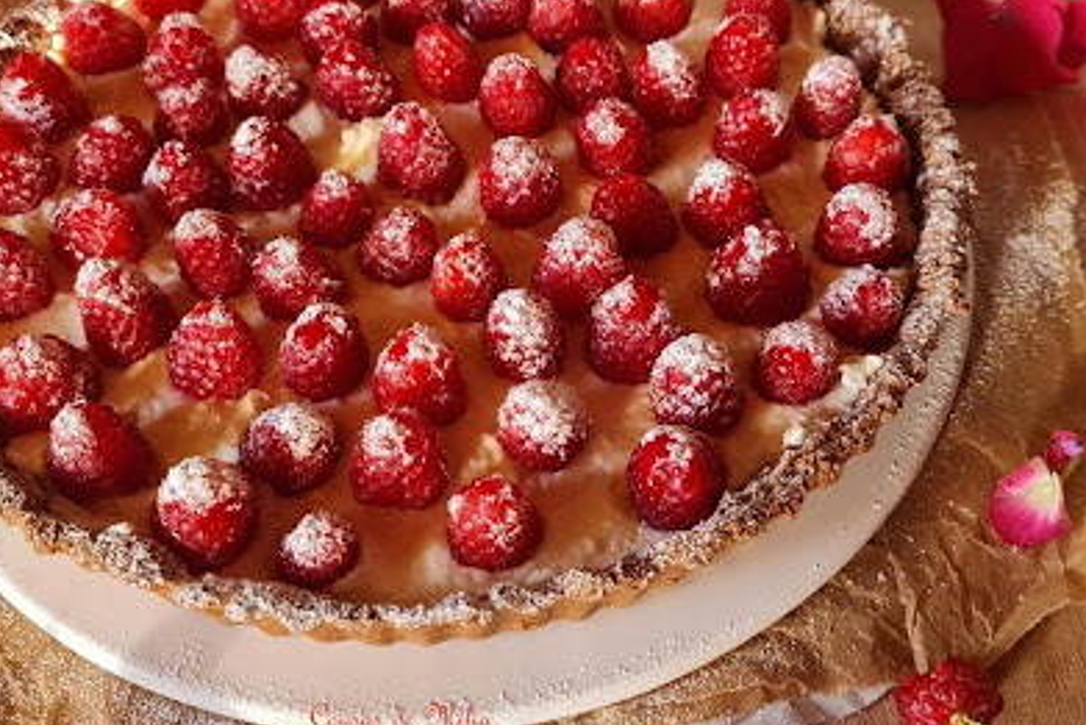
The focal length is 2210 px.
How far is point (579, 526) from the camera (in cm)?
48.7
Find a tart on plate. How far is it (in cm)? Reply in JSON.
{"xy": [429, 243], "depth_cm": 52.9}
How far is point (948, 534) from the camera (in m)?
0.52
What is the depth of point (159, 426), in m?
0.51
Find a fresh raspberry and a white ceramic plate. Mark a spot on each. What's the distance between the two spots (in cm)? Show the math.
Fresh raspberry: at (206, 512), depth: about 47.1 cm
White ceramic plate: at (448, 670), depth: about 48.2 cm
Difference across the image: about 6.2 cm
Depth difference = 48.2 - 47.1 = 1.1 cm
Total distance = sqrt(difference across the image^2 + depth difference^2) = sqrt(6.2^2 + 1.1^2) = 6.3 cm
